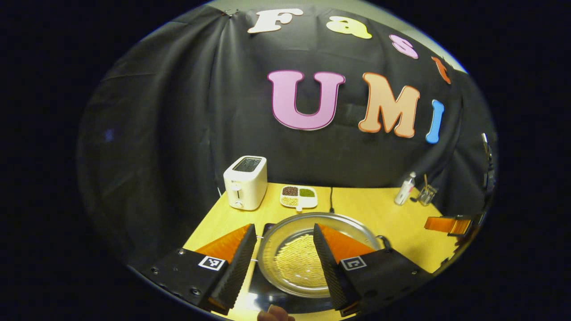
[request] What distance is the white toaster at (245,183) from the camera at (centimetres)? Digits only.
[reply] 44.1
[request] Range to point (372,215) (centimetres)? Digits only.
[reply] 47.2
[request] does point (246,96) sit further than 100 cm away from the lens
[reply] No.
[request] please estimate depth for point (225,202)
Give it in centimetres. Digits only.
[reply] 51.8
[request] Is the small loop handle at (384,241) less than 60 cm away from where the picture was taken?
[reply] Yes.
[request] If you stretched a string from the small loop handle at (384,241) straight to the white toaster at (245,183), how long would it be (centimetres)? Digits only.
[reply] 52.6
